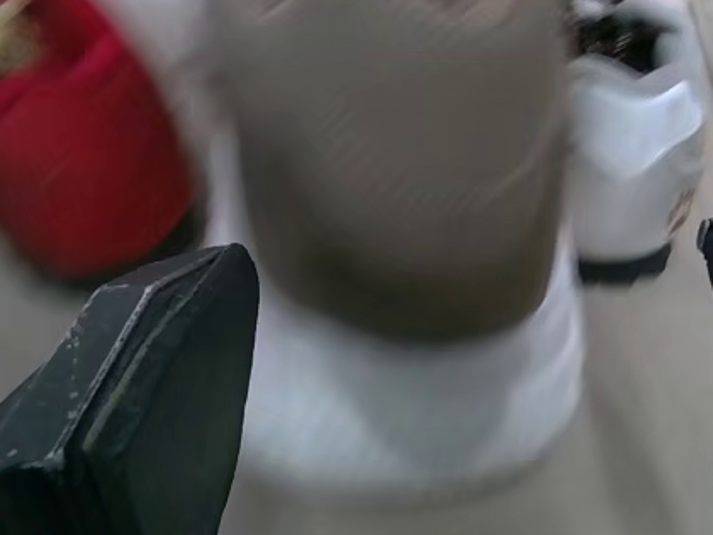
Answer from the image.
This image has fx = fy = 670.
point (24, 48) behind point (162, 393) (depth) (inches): 3.5
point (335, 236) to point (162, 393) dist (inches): 1.7
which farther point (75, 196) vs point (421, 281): point (75, 196)
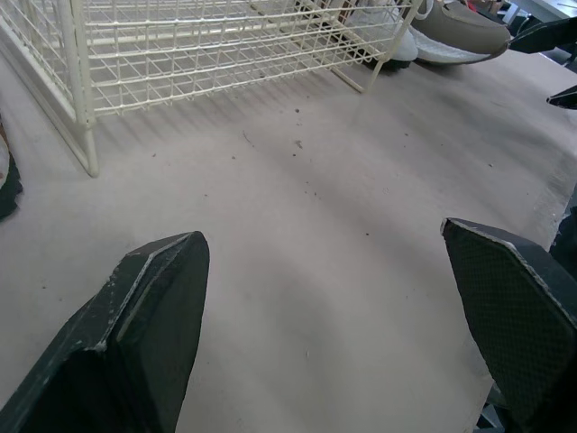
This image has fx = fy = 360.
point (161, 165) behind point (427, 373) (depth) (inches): 1.3
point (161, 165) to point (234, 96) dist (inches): 3.4
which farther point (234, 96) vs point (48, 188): point (234, 96)
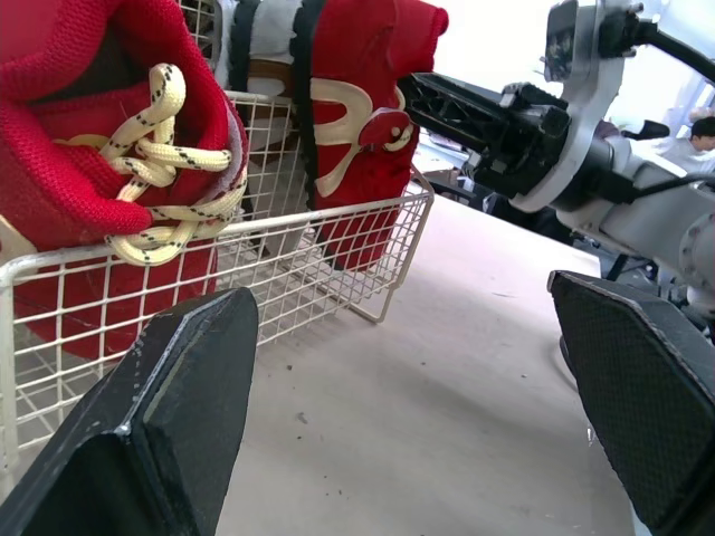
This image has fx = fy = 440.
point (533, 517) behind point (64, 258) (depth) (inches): 3.3
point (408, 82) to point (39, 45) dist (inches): 7.0
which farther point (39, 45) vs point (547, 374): point (547, 374)
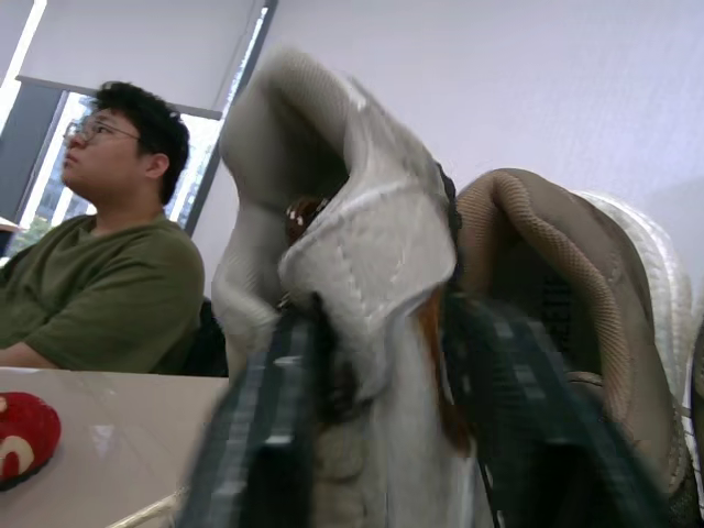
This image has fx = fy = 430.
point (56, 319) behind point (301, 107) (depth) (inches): 24.8
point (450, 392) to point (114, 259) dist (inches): 34.5
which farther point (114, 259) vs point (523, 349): point (114, 259)
